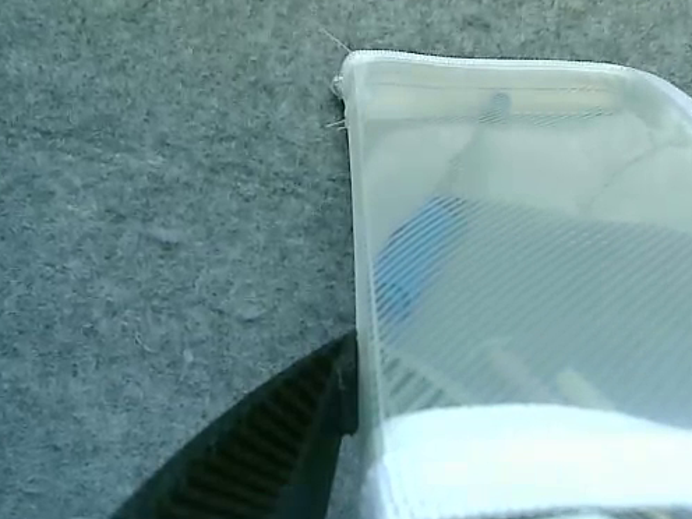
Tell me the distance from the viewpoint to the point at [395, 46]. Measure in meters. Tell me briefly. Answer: The camera sees the point at [395, 46] at a depth of 0.261 m.
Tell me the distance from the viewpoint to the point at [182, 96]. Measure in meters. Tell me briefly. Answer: The camera sees the point at [182, 96] at a depth of 0.266 m.
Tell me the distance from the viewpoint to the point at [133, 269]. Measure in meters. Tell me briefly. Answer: The camera sees the point at [133, 269] at a depth of 0.274 m.
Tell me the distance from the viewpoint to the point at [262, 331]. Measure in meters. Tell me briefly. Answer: The camera sees the point at [262, 331] at a depth of 0.274 m.
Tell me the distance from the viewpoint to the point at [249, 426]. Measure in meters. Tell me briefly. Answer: The camera sees the point at [249, 426] at a depth of 0.108 m.
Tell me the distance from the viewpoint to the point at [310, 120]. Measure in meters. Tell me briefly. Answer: The camera sees the point at [310, 120] at a depth of 0.265 m.
